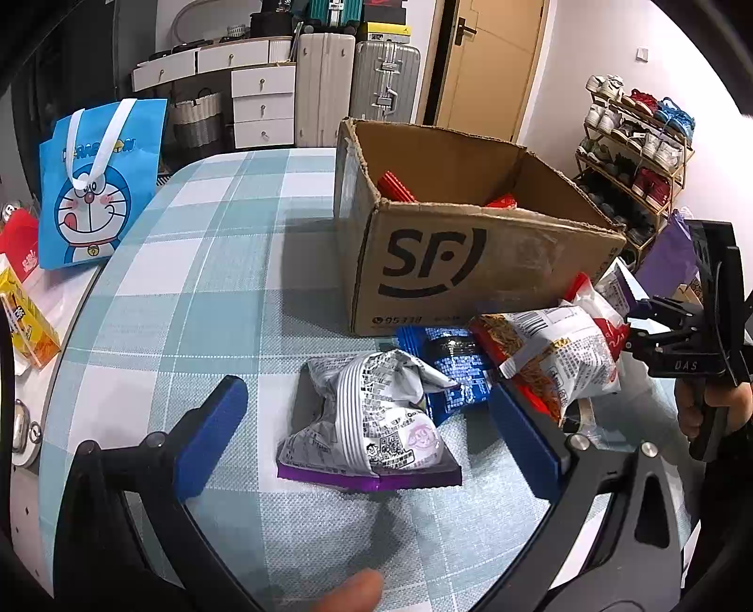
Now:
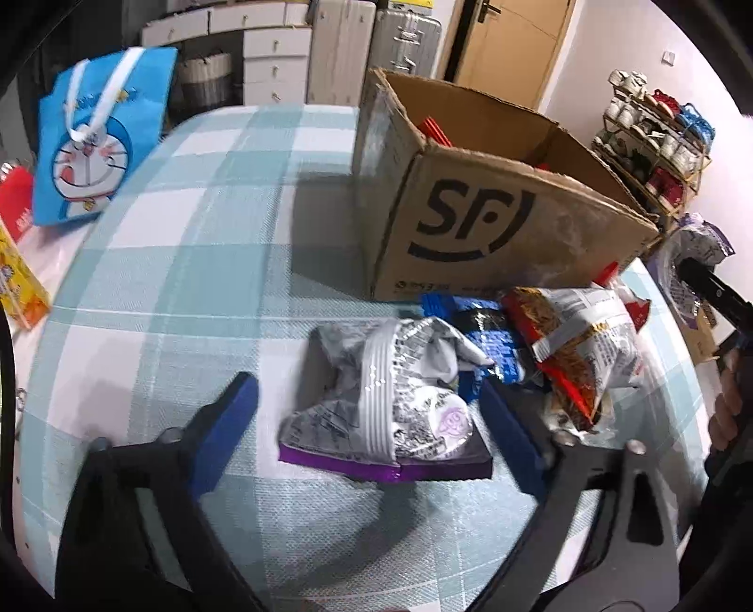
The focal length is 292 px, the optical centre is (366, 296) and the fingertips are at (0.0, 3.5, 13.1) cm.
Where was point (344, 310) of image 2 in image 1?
[329, 346]
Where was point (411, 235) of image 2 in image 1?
[378, 278]
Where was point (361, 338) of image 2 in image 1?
[338, 370]
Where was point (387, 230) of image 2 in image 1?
[357, 275]
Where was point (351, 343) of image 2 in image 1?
[331, 375]
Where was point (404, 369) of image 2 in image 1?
[373, 394]
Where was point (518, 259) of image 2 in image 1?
[481, 288]
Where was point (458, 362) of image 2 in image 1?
[423, 386]
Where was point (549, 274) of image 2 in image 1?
[516, 297]
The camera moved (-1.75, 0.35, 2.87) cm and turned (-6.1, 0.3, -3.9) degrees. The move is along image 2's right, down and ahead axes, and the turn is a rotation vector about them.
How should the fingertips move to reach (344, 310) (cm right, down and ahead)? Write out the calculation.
Match in image 1: (329, 346)
Lens distortion: small
Corrected for the turn = (329, 346) rotated by (6.1, -0.3, 3.9) degrees = (326, 312)
Disparity in x = 326 − 344 = -18 px
Pixels from centre = 326 − 366 = -40 px
Depth = (focal length × move right − pixels from centre × move ahead) ÷ disparity = (292 × (-1.75) − (-40) × 2.87) ÷ (-18) = (-511 − (-114.8)) ÷ (-18) = -396.2 ÷ (-18) = 22.0 cm
Right of the camera = (x − centre x) × depth ÷ focal length = (344 − 366) × 22.0 ÷ 292 = -1.7 cm
Down from the camera = (y − centre y) × depth ÷ focal length = (310 − 296) × 22.0 ÷ 292 = 1.1 cm
Offset = (right, down, depth) − fingertips = (-1.7, 1.1, 22.0) − (0.0, 3.5, 13.1) = (-1.7, -2.4, 8.9) cm
Is that point where the fingertips would close? no
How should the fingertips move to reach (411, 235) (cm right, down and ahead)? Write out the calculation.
Match in image 1: (378, 278)
Lens distortion: small
Corrected for the turn = (378, 278) rotated by (6.1, -0.3, 3.9) degrees = (379, 247)
Disparity in x = 379 − 411 = -32 px
Pixels from centre = 379 − 366 = 13 px
Depth = (focal length × move right − pixels from centre × move ahead) ÷ disparity = (292 × (-1.75) − 13 × 2.87) ÷ (-32) = (-511 − 37.31) ÷ (-32) = -548.31 ÷ (-32) = 17.1 cm
Right of the camera = (x − centre x) × depth ÷ focal length = (411 − 366) × 17.1 ÷ 292 = 2.6 cm
Down from the camera = (y − centre y) × depth ÷ focal length = (235 − 296) × 17.1 ÷ 292 = -3.6 cm
Offset = (right, down, depth) − fingertips = (2.6, -3.6, 17.1) − (0.0, 3.5, 13.1) = (2.6, -7.1, 4.0) cm
Is that point where the fingertips would close? no
